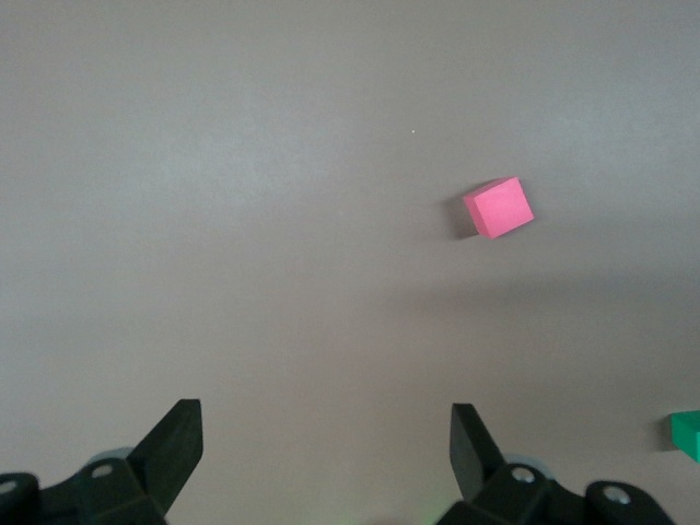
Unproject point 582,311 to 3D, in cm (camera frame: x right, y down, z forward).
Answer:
(33.4, 6.4, 61.4)

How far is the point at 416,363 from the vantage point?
637 millimetres

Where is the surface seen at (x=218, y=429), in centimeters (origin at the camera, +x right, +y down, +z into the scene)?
(-21.5, 25.7, 67.0)

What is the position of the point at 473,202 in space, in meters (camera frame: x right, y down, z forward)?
(0.155, -0.083, 0.548)

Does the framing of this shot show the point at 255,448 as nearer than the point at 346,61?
No

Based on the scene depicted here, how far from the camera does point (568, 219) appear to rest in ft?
1.94

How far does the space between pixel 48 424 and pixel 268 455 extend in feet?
1.18

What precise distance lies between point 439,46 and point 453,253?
277mm

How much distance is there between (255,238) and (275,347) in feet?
0.54

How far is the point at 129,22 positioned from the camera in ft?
1.85

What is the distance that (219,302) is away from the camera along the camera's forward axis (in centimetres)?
63.1

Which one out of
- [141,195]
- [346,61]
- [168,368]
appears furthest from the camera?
[168,368]

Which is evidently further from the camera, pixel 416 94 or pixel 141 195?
pixel 141 195

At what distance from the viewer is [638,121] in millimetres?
564

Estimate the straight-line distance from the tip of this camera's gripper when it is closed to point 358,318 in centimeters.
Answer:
46.5

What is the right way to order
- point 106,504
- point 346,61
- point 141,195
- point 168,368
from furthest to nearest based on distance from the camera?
point 168,368, point 141,195, point 346,61, point 106,504

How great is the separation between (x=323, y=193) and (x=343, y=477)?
0.45 metres

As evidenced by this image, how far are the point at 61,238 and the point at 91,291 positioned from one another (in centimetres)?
8.7

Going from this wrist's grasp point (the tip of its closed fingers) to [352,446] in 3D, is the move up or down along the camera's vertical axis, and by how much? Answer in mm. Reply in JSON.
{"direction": "down", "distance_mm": 221}

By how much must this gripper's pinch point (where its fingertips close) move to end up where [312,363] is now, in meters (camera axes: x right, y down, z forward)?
(-0.052, 0.084, 0.479)

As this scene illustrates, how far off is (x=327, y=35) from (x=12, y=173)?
492mm

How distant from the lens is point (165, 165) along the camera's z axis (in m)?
0.60

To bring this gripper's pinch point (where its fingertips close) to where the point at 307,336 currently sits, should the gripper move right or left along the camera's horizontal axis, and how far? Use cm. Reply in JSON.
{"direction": "left", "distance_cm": 5.8}

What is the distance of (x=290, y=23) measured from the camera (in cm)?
55.8

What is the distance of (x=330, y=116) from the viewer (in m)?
0.58

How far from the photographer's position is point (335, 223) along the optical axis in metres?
0.60

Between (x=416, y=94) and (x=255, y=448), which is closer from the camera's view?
(x=416, y=94)
